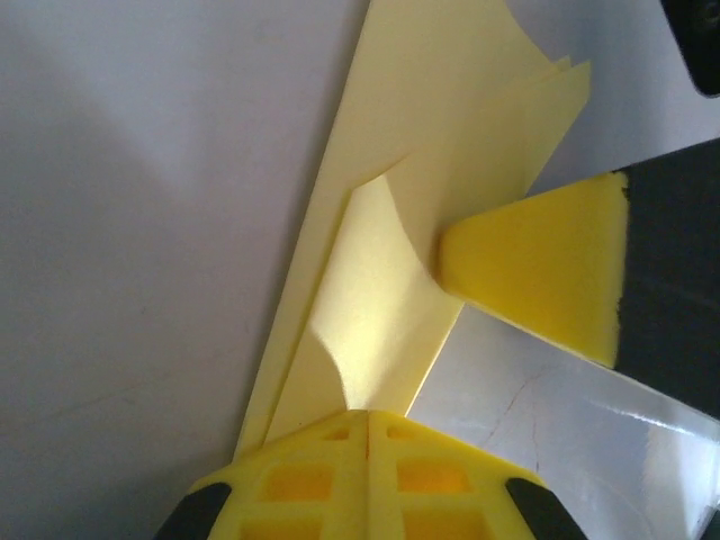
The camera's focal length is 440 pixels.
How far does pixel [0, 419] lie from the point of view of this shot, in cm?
Looks like 5.6 cm.
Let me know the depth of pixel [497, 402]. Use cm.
The depth is 13.0 cm.
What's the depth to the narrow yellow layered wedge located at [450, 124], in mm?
It's roughly 103 mm from the lens.
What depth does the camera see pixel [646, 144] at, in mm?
About 180 mm from the camera.
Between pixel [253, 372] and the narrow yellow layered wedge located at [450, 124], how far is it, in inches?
2.8 in or so.
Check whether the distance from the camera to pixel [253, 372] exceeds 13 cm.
no
